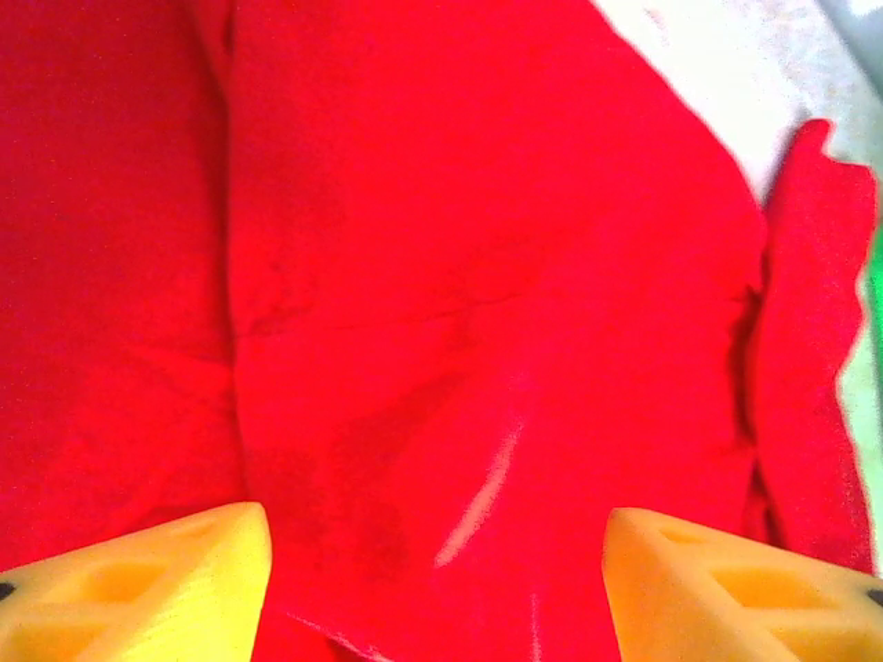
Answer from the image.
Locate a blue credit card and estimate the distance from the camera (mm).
I can't spot any blue credit card.

